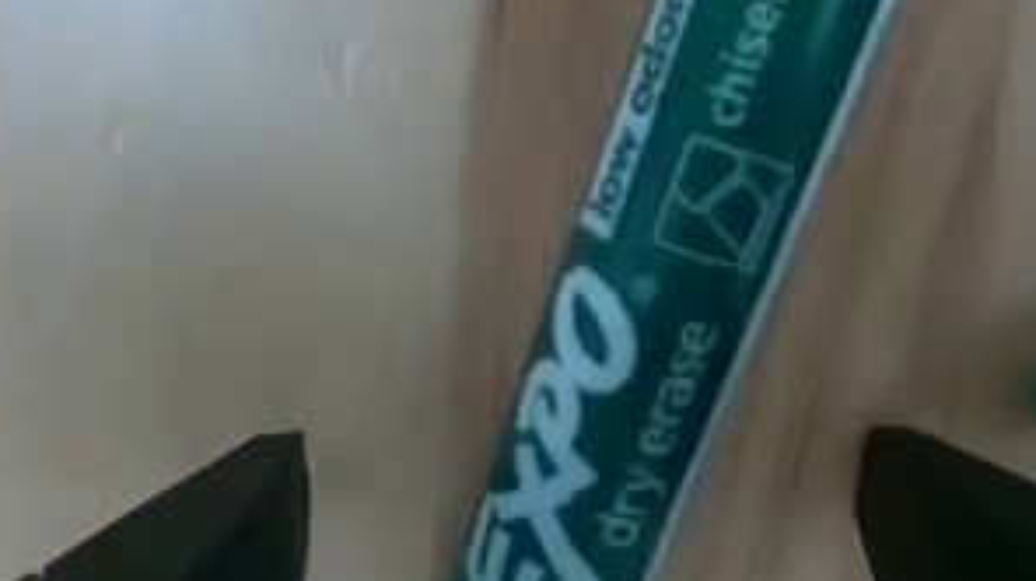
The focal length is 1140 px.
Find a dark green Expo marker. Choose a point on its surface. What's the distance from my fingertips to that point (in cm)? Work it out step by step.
Where the fingertips would meet: pixel (599, 489), depth: about 11.0 cm
Dark green Expo marker: pixel (645, 316), depth: about 8.6 cm
Forward = object depth - fingertip depth = 8.6 - 11.0 = -2.4 cm
Right of the fingertips: about 0.1 cm
Down from the fingertips: about -1.7 cm
Total distance = sqrt(forward^2 + right^2 + down^2) = sqrt((-2.4)^2 + 0.1^2 + (-1.7)^2) = 2.9 cm
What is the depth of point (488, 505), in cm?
9.6
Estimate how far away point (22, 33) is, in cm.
9.8
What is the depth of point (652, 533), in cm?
9.2
